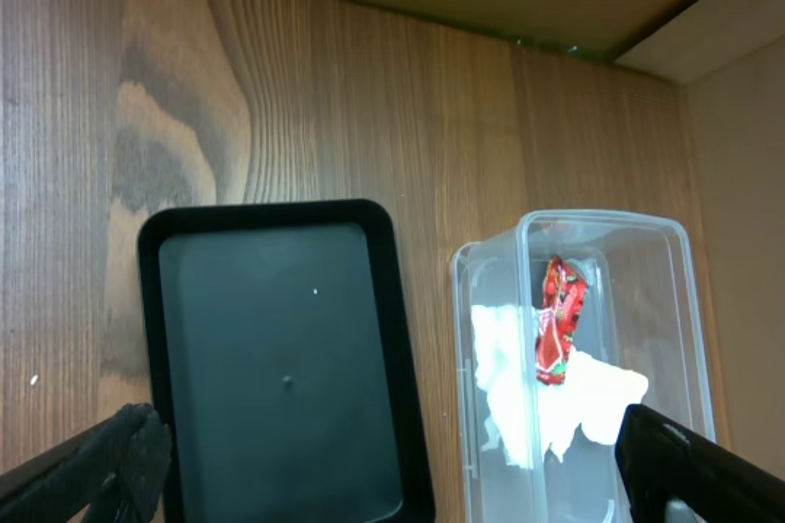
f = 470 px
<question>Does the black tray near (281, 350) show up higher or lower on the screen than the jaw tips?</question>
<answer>higher</answer>
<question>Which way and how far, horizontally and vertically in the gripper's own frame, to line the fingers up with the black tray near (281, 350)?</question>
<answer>8.8 cm left, then 15.6 cm down</answer>
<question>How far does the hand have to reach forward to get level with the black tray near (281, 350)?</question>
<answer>23.4 cm</answer>
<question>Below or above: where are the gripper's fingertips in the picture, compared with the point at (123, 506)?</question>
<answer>above</answer>
